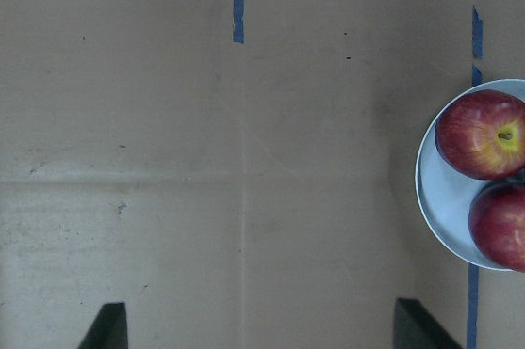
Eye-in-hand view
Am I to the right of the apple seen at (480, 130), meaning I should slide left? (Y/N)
N
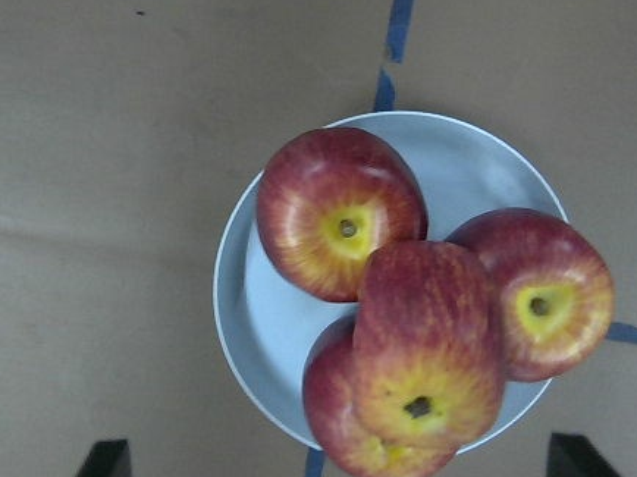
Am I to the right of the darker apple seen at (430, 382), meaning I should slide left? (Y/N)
N
